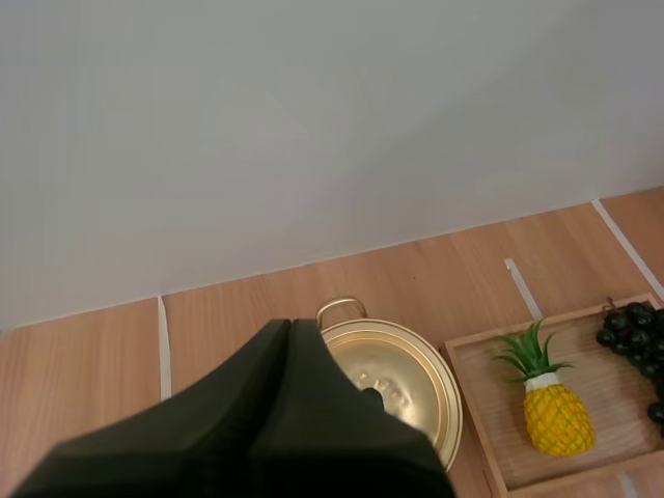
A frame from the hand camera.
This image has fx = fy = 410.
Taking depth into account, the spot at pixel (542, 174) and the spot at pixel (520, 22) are 0.234 m apart.
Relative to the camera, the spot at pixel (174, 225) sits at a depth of 0.402 m.
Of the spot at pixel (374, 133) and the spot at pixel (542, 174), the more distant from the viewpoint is the spot at pixel (542, 174).
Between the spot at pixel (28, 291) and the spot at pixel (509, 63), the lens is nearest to the spot at pixel (509, 63).
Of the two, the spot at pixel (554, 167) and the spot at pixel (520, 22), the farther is the spot at pixel (554, 167).
